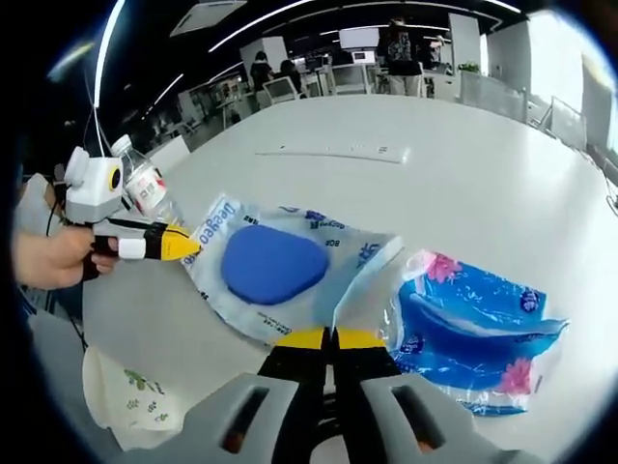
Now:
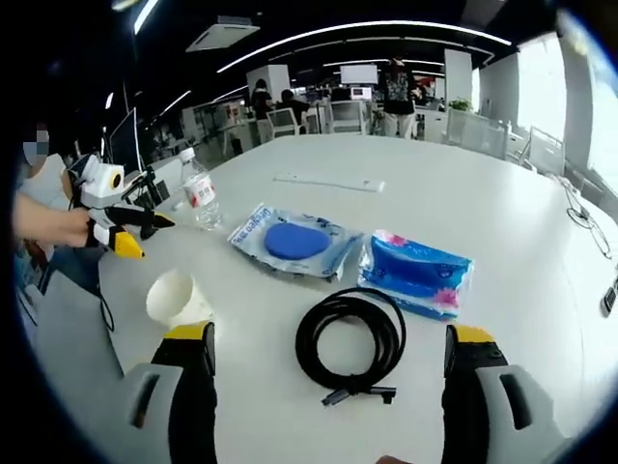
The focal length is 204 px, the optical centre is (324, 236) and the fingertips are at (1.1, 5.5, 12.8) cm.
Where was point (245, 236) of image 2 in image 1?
[199, 252]
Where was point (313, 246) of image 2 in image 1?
[298, 274]
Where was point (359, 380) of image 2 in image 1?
out of view
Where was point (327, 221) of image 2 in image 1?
[322, 217]
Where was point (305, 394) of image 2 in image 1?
out of view
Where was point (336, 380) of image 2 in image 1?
out of view
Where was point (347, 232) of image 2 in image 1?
[355, 238]
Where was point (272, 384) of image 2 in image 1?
out of view
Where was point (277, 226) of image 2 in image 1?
[243, 232]
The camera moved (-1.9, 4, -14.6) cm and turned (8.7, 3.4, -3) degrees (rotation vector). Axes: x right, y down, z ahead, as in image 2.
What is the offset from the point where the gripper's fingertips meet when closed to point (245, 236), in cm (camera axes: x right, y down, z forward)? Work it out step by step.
Same point in image 1: (199, 252)
Lens distortion: too large to triangulate
Depth ≈ 33.2 cm
Right of the camera ≈ -13.5 cm
Down from the camera ≈ -0.1 cm
From the fingertips = (right, down, depth) − fingertips = (-13.5, -0.1, 33.2) − (1.1, 5.5, 12.8) = (-14.6, -5.6, 20.4) cm
Between the fingers? no
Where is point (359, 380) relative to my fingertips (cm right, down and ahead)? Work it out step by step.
Same point in image 1: out of view, so can't triangulate
Depth ≈ 14.7 cm
Right of the camera ≈ 3.1 cm
Down from the camera ≈ 12.8 cm
From the fingertips = (right, down, depth) − fingertips = (3.1, 12.8, 14.7) − (1.1, 5.5, 12.8) = (2.0, 7.3, 1.9) cm
Between the fingers? no
